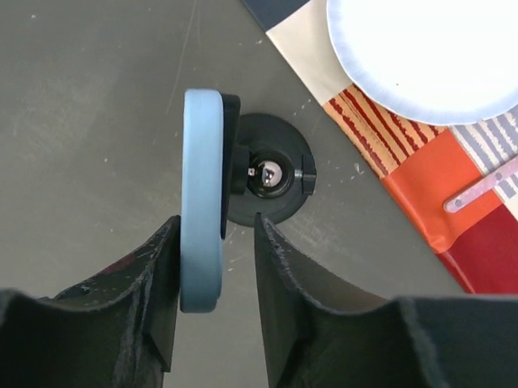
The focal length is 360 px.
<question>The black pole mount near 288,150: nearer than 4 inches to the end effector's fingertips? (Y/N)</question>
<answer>N</answer>
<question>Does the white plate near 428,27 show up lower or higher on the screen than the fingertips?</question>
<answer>higher</answer>
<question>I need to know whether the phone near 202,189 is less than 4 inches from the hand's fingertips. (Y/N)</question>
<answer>Y</answer>
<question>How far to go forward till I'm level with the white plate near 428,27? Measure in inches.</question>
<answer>9.3 inches</answer>
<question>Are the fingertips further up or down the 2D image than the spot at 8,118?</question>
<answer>down</answer>
